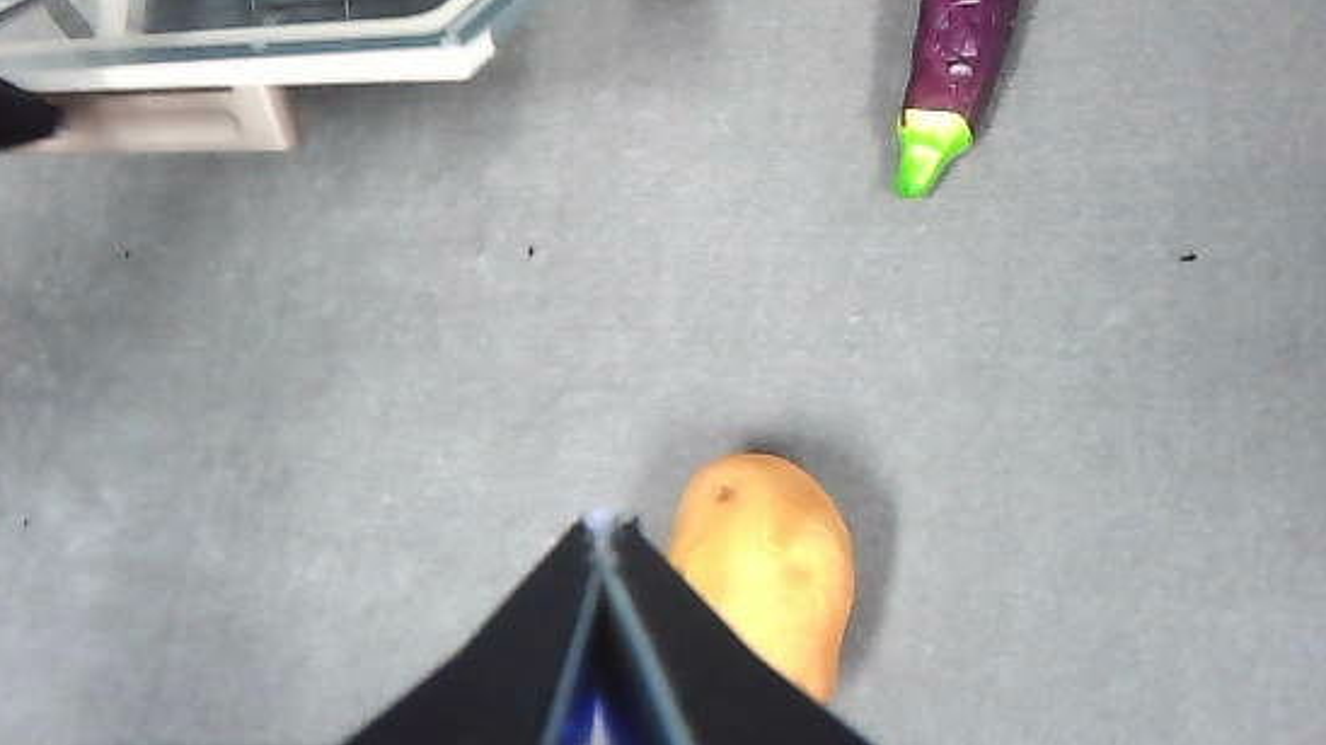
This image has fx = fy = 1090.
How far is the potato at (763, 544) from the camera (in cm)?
35.5
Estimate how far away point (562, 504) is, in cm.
43.4
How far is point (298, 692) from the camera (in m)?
0.450
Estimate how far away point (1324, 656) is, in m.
0.338
